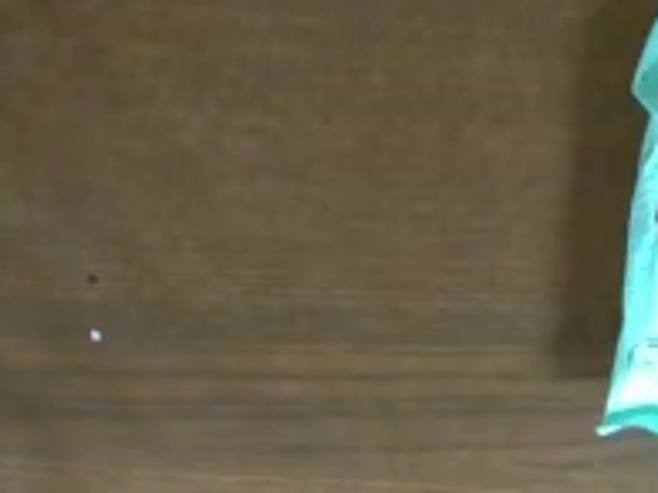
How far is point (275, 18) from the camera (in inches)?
12.69

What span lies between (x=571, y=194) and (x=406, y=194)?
0.157 feet

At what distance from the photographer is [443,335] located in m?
0.320

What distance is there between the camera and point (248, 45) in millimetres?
324

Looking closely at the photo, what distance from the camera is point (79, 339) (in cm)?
33.9

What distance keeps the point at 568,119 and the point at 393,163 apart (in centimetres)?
5.2

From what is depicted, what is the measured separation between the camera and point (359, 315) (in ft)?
1.062

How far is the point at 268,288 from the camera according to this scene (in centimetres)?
32.8

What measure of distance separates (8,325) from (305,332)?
0.086 metres

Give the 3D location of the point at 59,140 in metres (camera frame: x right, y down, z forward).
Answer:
(-0.076, -0.031, 0.336)

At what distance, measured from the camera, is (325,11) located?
1.048 ft

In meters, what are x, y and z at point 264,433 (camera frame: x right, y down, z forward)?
(-0.017, 0.054, 0.331)

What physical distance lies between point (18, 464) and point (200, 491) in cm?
5.4

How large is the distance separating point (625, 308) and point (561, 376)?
3.9 cm

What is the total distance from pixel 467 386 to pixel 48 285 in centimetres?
12.5

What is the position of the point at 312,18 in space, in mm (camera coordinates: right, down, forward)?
(-4, -66, 320)

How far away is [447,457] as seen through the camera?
12.68 inches

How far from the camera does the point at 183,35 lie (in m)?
0.327
